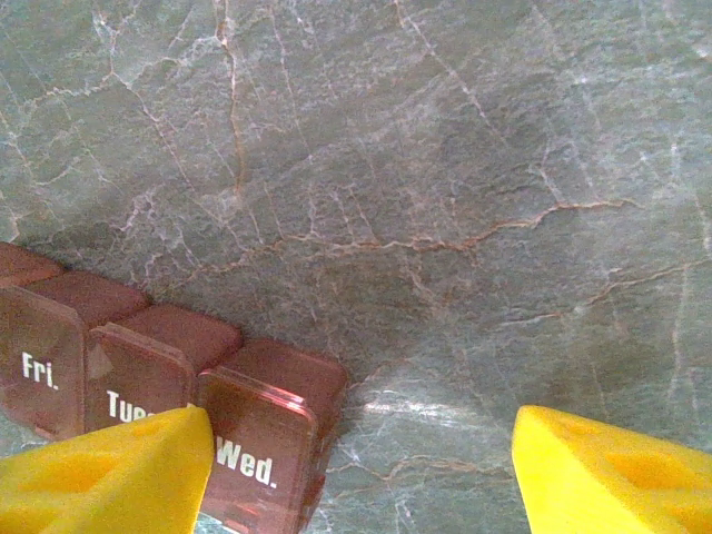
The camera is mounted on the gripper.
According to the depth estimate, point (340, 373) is 4.0 in from the camera.
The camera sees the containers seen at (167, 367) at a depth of 3.6 in.
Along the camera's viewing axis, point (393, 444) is 4.2 in out.
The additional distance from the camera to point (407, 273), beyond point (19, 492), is 1.4 in.
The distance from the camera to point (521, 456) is 3.5 in.
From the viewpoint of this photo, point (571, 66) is 3.0 in away.
